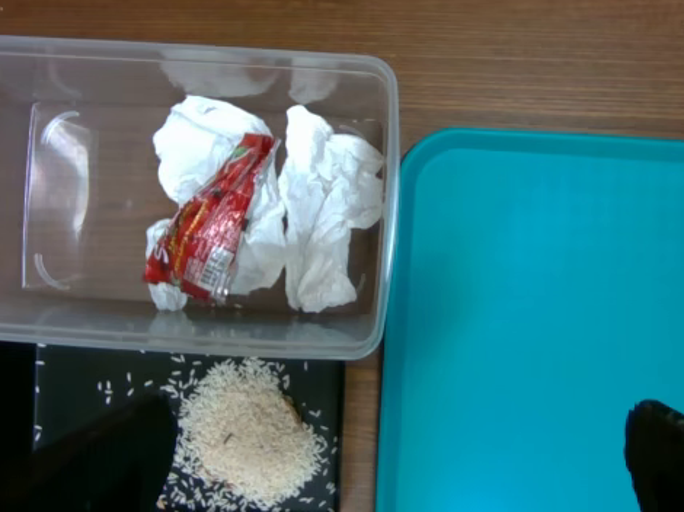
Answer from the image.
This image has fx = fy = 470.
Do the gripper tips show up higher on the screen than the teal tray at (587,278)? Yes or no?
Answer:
no
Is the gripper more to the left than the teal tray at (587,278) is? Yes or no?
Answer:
yes
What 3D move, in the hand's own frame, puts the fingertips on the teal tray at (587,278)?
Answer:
14.8 cm right / 11.4 cm down / 26.0 cm forward
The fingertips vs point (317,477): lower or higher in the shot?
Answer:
higher
